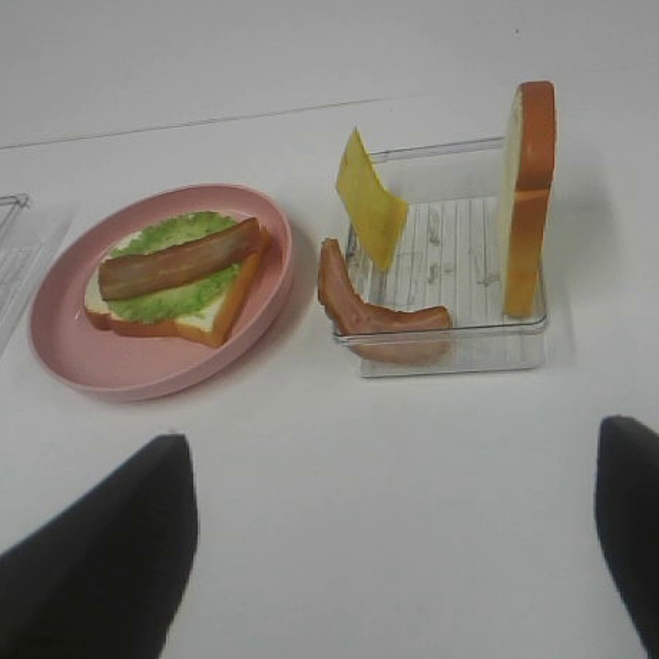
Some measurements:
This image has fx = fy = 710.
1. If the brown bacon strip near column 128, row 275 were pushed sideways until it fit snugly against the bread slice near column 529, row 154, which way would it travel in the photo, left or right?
right
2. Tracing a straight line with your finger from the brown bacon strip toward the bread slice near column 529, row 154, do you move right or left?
right
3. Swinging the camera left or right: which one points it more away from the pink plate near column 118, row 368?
right
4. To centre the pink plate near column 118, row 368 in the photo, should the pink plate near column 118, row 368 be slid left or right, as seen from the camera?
right
